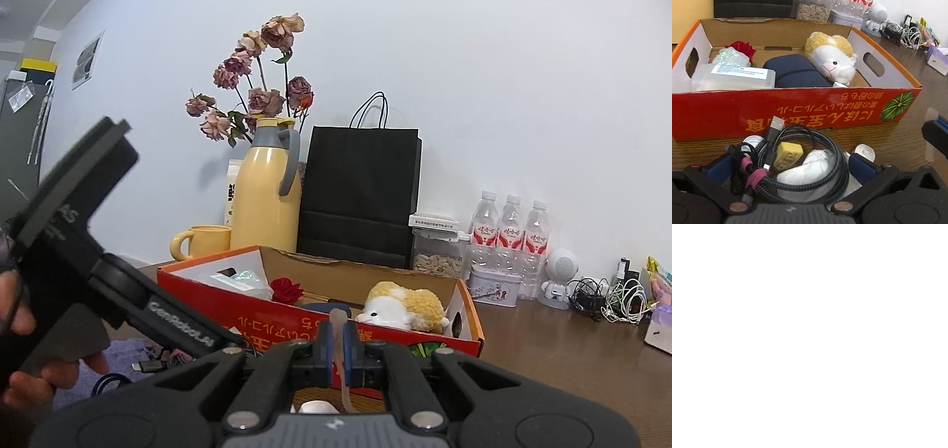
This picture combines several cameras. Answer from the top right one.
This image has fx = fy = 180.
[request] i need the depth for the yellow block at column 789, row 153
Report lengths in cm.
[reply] 14.9 centimetres.
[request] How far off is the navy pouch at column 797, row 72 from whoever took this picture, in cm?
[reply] Depth: 23.7 centimetres.
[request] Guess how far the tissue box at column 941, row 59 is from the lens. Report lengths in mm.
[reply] It's 537 millimetres away.
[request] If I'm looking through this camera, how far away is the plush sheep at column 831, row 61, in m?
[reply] Looks like 0.271 metres.
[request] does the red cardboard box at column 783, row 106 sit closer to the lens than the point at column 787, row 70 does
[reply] yep
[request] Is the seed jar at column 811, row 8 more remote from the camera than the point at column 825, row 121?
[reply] yep
